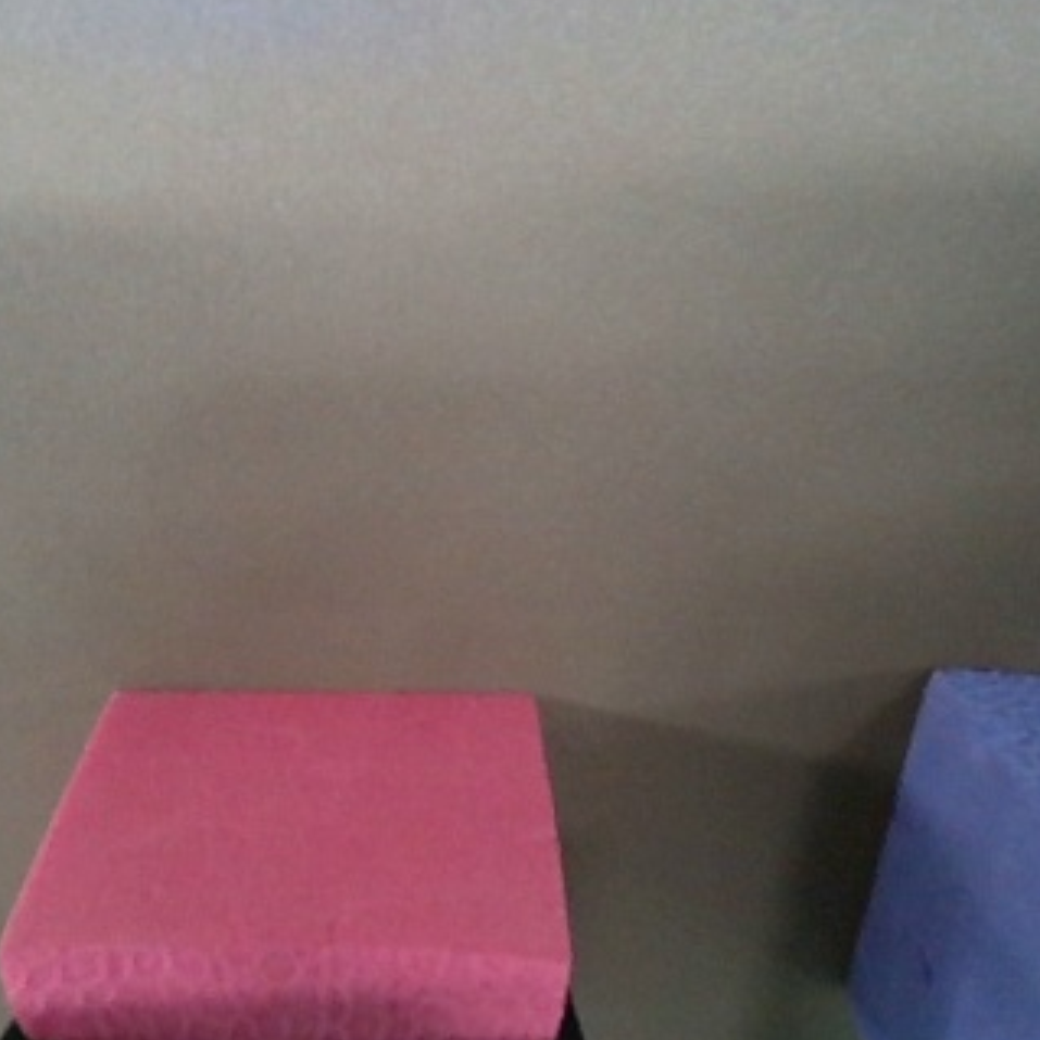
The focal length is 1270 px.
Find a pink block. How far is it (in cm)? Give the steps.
Position in the image: (288, 930)
Opposite edges: (24, 1026), (555, 1026)
Apparent size = 555 − 24 = 531 px
Actual size ≈ 5.6 cm
Distance = focal length × actual size ÷ apparent size = 1270 × 5.6 ÷ 531 = 13.4 cm
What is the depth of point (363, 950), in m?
0.128
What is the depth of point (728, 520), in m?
0.162
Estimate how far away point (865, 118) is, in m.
0.142
